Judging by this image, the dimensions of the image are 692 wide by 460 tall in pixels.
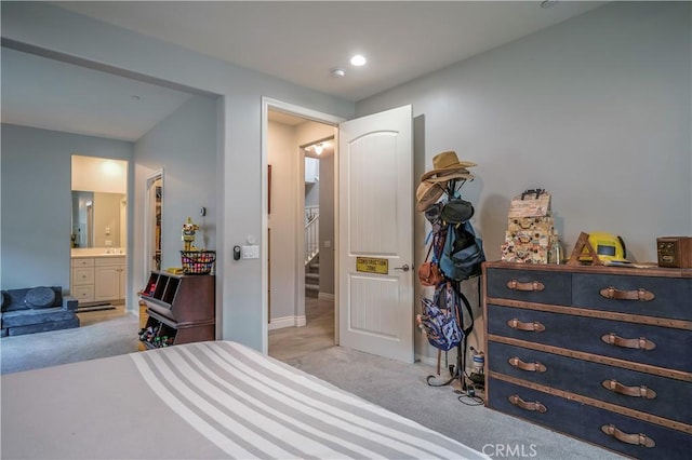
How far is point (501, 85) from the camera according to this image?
2939 mm

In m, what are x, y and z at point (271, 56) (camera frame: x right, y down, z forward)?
(-0.62, -1.46, 3.06)

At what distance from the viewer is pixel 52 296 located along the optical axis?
5098 mm

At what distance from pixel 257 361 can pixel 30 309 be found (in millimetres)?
5146

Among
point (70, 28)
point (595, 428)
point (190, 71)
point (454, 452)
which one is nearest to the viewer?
point (454, 452)

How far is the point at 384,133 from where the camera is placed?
141 inches

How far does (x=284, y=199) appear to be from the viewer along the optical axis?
199 inches

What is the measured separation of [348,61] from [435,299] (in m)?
2.15

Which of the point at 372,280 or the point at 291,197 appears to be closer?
the point at 372,280

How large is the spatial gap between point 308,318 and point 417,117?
11.0 feet

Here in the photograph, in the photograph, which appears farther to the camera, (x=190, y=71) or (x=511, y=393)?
(x=190, y=71)

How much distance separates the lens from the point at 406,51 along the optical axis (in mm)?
2980

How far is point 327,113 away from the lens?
3.90 m

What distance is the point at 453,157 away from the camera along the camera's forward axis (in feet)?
9.35

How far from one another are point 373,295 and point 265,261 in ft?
3.70

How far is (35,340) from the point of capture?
170 inches

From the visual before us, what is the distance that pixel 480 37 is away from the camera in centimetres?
279

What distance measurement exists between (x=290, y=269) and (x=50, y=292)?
3.41m

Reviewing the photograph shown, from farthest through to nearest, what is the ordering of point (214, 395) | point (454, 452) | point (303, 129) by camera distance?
point (303, 129)
point (214, 395)
point (454, 452)

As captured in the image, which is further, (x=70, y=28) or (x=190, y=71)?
(x=190, y=71)

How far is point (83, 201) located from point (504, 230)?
734 centimetres

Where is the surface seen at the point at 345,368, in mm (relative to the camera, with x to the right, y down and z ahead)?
(-5, 1235, 3229)

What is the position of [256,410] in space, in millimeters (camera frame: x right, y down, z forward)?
(-279, 567, 1137)
